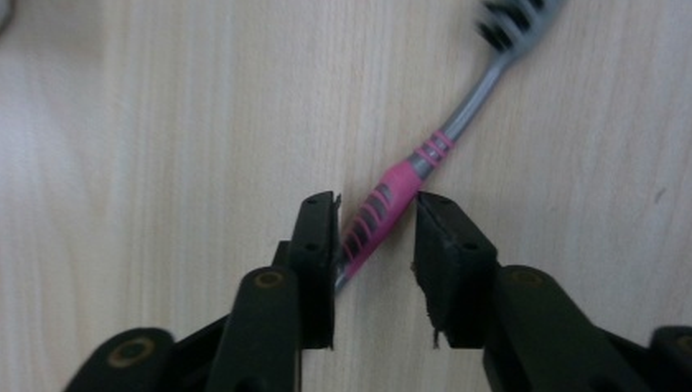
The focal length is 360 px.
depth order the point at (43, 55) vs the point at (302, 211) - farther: the point at (43, 55)
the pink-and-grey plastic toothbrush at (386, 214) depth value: 0.095m
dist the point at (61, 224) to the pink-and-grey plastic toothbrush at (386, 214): 0.133m
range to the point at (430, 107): 0.111m
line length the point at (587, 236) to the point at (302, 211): 0.087m
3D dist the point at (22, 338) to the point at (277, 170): 0.138m
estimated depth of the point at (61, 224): 0.142m
